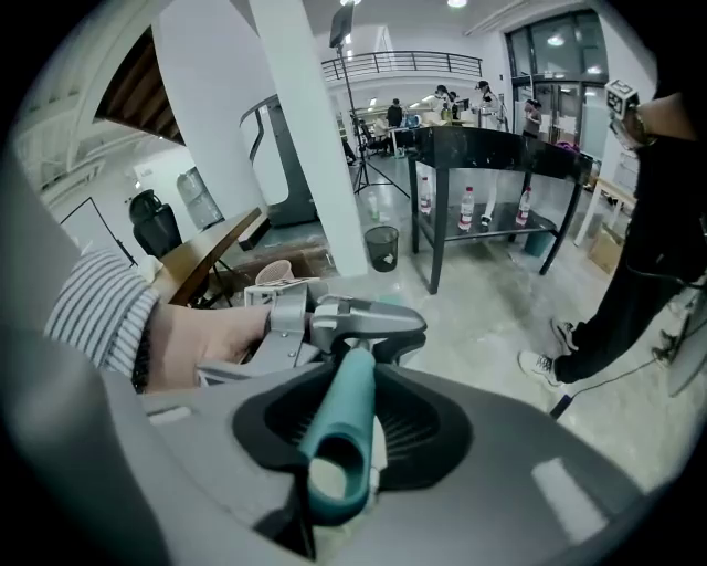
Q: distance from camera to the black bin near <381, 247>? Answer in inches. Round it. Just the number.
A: 43
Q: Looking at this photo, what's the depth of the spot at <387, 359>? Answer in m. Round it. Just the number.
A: 0.15
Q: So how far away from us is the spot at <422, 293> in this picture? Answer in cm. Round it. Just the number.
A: 103
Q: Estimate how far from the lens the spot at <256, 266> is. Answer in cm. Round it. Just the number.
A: 126
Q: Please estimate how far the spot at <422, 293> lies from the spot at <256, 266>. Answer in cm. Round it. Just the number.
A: 128
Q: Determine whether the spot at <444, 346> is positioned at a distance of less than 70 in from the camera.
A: Yes.
